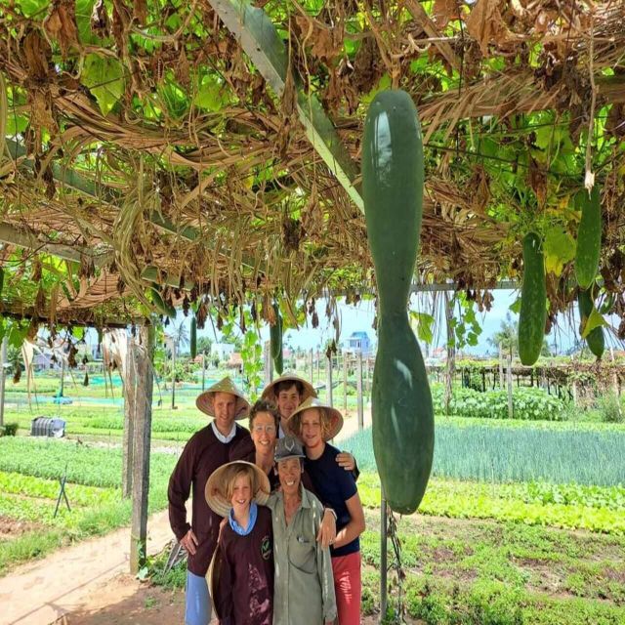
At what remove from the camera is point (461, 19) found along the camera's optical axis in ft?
3.19

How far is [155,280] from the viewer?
317cm

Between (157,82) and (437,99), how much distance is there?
0.65m

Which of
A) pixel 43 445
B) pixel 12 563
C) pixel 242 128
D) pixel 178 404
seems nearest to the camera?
pixel 242 128

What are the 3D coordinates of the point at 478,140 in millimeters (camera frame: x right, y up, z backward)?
(470, 490, -1593)

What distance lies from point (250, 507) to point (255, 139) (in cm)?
133

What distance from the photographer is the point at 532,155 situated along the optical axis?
1.68 metres

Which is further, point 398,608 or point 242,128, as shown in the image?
point 398,608

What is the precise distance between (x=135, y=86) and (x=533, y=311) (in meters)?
1.12

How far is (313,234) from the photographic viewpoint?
2.39 m

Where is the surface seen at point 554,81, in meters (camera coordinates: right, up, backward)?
(0.48, 0.46, -1.12)

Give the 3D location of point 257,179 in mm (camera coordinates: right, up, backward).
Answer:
(-203, 490, -2061)

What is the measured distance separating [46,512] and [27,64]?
6.98 metres

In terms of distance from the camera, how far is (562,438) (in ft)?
28.0

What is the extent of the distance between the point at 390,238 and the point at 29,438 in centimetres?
1492

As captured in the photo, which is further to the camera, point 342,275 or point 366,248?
point 342,275

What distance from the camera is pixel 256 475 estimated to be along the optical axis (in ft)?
7.07

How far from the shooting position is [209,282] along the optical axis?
11.7 feet

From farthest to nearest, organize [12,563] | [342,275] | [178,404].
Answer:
[178,404] > [12,563] > [342,275]

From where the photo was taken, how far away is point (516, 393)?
1642 cm

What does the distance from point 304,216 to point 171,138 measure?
2.04ft

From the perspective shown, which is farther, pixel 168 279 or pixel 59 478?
pixel 59 478

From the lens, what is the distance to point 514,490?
6.55m
